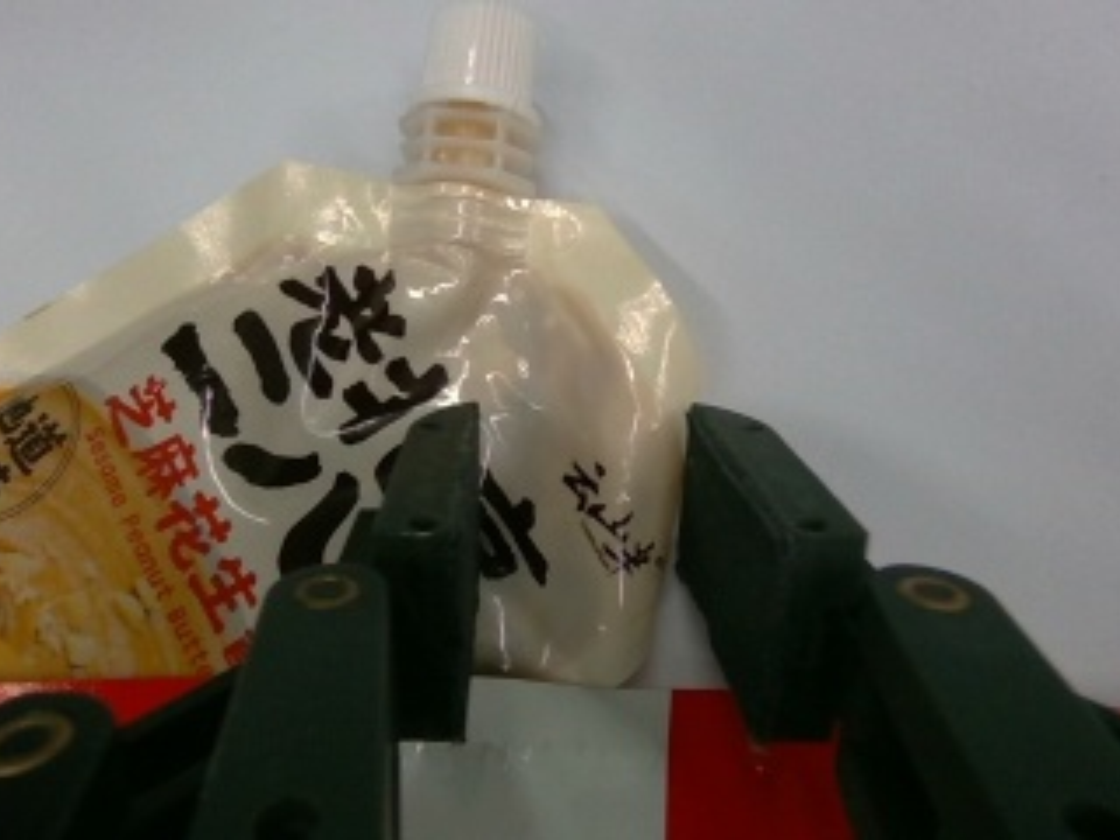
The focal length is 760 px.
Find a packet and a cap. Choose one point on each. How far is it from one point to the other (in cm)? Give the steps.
Packet: at (47, 519), depth: about 10.1 cm
Cap: at (484, 43), depth: about 11.1 cm
Difference in the image plane: about 9.0 cm
Depth difference = 11.1 - 10.1 = 1.0 cm
Straight-line distance = sqrt(difference in the image plane^2 + depth difference^2) = sqrt(9.0^2 + 1.0^2) = 9.1 cm
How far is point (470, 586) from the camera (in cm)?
7.9
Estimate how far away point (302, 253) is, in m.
0.118
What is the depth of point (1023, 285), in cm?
11.4
